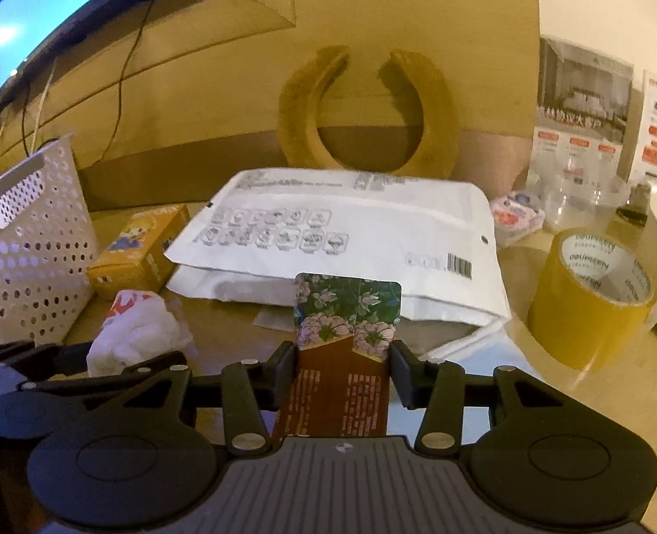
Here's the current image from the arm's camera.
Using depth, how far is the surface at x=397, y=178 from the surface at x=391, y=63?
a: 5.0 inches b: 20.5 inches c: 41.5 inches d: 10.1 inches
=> a
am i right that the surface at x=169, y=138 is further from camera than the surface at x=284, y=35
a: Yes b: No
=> a
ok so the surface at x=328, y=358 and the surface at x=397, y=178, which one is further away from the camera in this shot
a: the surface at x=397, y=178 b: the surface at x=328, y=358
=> a
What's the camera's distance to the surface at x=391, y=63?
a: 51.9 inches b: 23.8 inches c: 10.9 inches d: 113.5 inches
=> c
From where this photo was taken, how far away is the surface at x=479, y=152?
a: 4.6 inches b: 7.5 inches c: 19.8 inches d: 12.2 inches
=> d
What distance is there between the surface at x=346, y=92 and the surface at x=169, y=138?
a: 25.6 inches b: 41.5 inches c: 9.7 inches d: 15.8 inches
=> c
